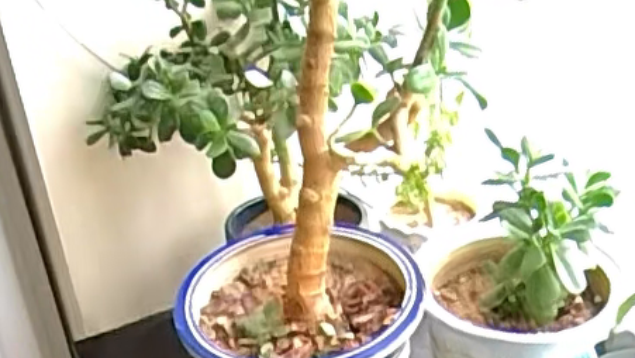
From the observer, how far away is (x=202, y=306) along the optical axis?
0.847m

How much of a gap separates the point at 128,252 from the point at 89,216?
3.90 inches

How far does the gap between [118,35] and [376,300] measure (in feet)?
1.722

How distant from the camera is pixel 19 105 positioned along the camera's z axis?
1139 mm

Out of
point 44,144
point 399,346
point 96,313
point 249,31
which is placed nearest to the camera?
point 399,346

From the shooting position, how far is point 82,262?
4.485 feet

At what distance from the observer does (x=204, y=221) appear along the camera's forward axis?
1309 mm

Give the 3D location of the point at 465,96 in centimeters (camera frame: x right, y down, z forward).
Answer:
(22.6, -12.5, 119.3)

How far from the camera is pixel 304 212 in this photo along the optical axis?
2.546 ft

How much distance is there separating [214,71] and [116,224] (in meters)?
0.394

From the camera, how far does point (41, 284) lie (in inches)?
55.36

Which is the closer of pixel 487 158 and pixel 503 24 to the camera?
pixel 503 24

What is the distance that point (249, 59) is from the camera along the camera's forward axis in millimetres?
1053

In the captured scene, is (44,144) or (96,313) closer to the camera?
(44,144)

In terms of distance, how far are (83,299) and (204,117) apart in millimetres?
652

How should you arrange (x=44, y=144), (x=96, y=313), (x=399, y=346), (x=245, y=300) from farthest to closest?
(x=96, y=313)
(x=44, y=144)
(x=245, y=300)
(x=399, y=346)

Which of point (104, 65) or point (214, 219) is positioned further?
point (214, 219)

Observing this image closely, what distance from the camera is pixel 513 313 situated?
39.87 inches

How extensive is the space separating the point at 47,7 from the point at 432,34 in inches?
25.35

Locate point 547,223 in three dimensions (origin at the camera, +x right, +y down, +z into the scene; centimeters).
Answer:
(26.1, 5.0, 88.3)

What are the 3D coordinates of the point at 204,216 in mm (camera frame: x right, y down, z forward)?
(-184, 62, 1296)

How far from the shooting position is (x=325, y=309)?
0.821 m

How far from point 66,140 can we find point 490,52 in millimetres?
627
